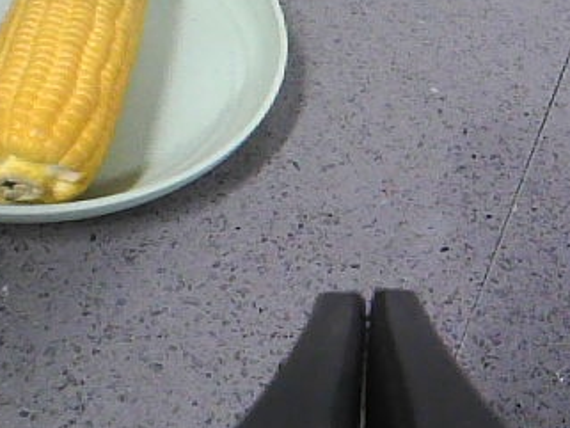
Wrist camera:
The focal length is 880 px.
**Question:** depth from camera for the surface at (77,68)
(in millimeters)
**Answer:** Approximately 316 mm.

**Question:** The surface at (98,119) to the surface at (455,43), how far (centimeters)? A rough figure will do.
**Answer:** Approximately 20 cm.

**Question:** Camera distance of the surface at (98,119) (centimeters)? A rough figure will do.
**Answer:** Approximately 31 cm.

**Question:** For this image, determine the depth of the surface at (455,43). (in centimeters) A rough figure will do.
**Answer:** Approximately 44 cm.

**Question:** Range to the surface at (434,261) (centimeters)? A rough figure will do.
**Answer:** Approximately 35 cm.

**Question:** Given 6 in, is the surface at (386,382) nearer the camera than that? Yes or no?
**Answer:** Yes.

